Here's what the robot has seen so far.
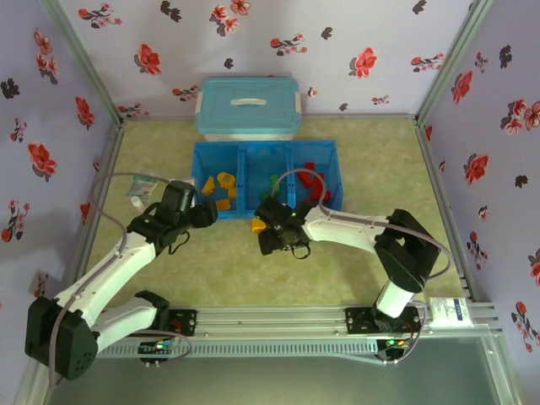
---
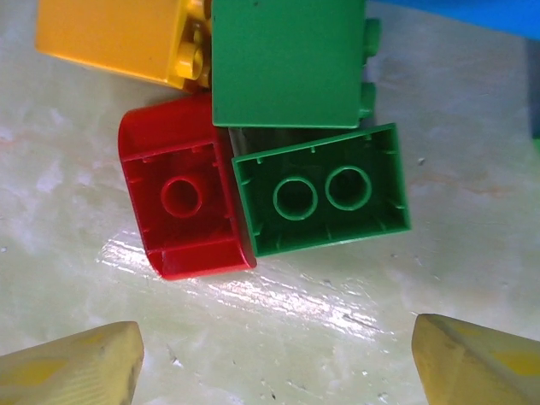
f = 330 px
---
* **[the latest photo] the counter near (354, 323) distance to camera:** 130 mm.
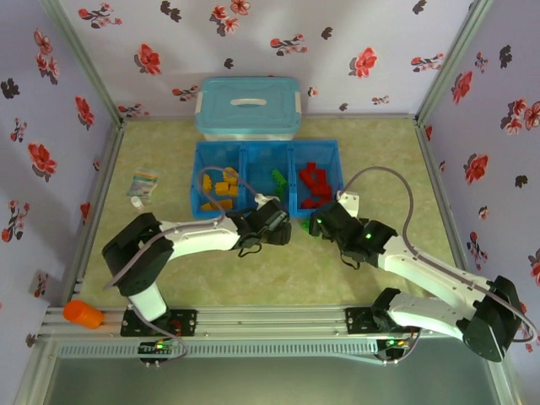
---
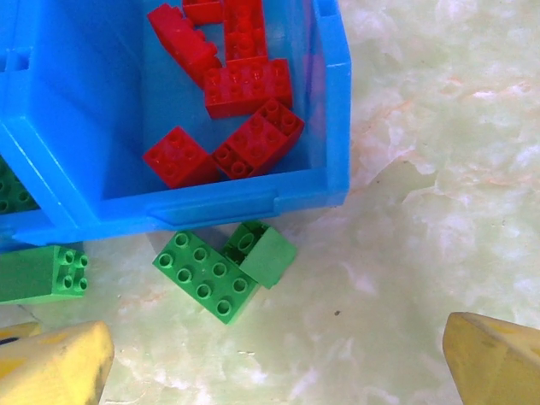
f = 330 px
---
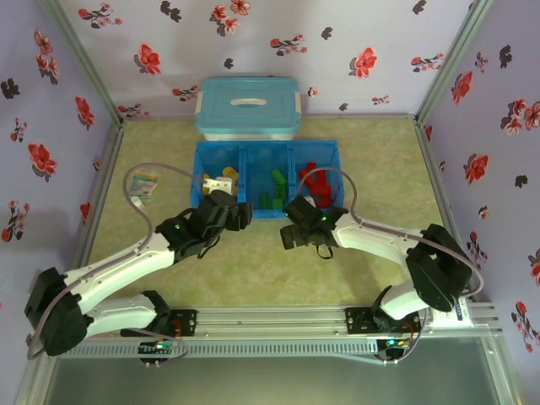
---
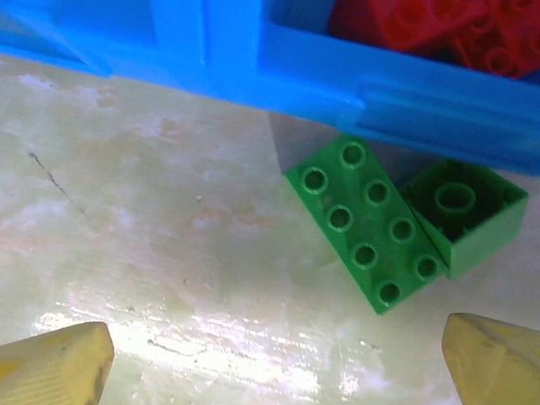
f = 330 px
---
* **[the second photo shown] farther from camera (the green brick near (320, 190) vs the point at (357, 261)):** The point at (357, 261).
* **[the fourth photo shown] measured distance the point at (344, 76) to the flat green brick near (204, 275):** 141 mm.
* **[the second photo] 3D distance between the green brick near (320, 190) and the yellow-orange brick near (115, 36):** 71 mm.
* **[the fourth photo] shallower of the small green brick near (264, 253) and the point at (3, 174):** The small green brick near (264, 253).
